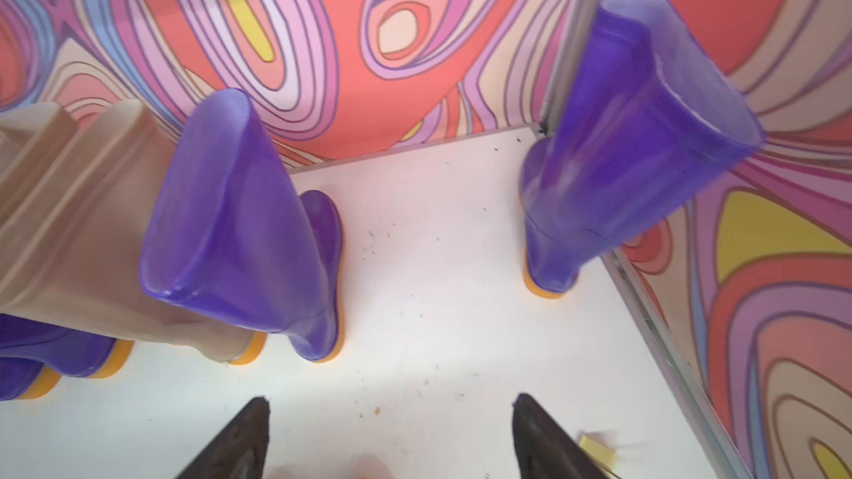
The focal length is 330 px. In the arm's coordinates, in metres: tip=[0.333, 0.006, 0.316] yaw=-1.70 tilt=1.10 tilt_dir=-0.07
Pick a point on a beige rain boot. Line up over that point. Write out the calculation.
Beige rain boot: at (56, 269)
Where the gripper would land: (425, 466)
Gap right in the image ≈ -0.233 m
Gap up in the image ≈ 0.090 m
Image right, in the arm's axes = (cos(yaw), sin(yaw)) = (cos(-1.70), sin(-1.70)) = (-0.129, -0.992)
Image up, in the arm's axes = (-sin(yaw), cos(yaw)) = (0.992, -0.129)
Move = gap right × image right + gap up × image up = -0.233 × (-0.129, -0.992) + 0.090 × (0.992, -0.129) = (0.119, 0.220) m
New position = tip + move = (0.333, 0.006) + (0.119, 0.220) = (0.452, 0.226) m
Length of the move = √(0.119² + 0.220²) = 0.250 m
Already lined up (within 0.02 m)? 0.250 ≥ 0.02, so no
